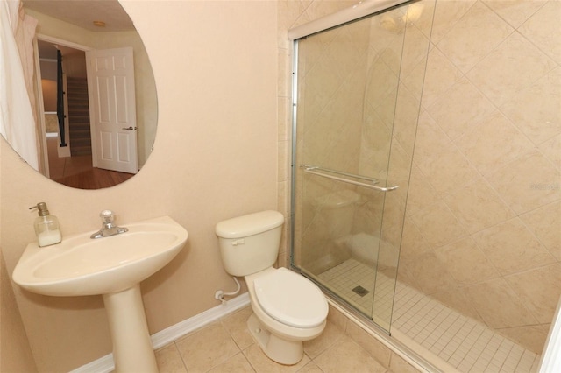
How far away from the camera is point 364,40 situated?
147cm

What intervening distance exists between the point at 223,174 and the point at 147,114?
0.51 m

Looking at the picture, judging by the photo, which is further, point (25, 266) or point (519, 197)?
point (519, 197)

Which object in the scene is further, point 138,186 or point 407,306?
point 407,306

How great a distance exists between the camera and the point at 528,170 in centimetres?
148

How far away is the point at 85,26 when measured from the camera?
118 centimetres

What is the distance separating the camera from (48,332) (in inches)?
49.0

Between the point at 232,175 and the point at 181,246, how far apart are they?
61 centimetres

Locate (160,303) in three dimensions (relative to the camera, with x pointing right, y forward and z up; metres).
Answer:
(-0.68, 1.55, -0.66)

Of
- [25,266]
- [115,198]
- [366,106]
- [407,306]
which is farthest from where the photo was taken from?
[407,306]

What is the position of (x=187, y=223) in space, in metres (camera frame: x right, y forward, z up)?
(-0.53, 1.55, -0.21)

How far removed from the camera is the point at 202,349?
1568mm

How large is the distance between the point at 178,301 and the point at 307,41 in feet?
5.78

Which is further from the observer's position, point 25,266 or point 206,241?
point 206,241

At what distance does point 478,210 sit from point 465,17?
115 centimetres

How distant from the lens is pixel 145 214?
1.40 m

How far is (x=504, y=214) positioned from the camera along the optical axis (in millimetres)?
1591

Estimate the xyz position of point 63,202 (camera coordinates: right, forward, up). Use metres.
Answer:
(-0.94, 1.19, -0.07)

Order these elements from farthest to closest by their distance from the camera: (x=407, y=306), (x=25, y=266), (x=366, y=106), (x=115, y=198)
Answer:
(x=407, y=306) → (x=366, y=106) → (x=115, y=198) → (x=25, y=266)

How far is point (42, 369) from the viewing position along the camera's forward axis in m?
1.26

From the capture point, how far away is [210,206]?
5.31 ft

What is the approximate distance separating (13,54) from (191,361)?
160cm

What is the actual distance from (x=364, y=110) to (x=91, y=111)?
1.40m
